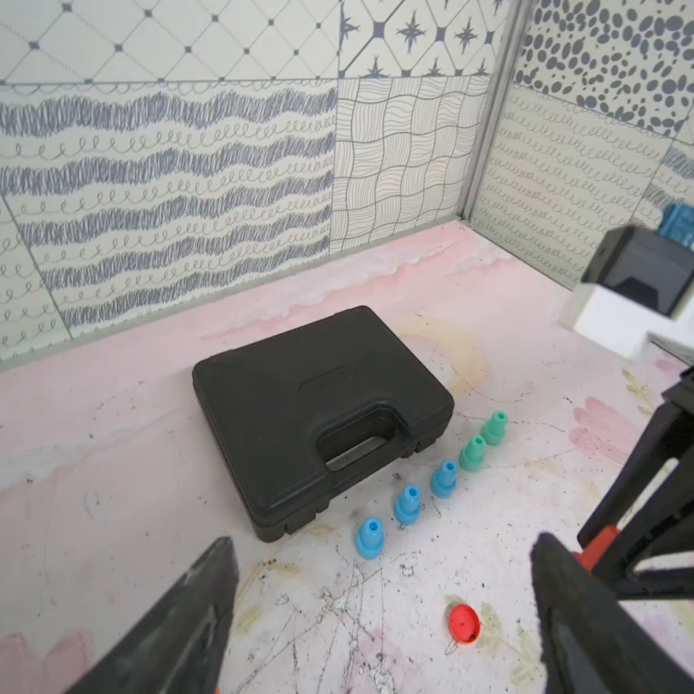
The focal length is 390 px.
Straight-line distance, gripper fingertips to the black case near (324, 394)?
318 millimeters
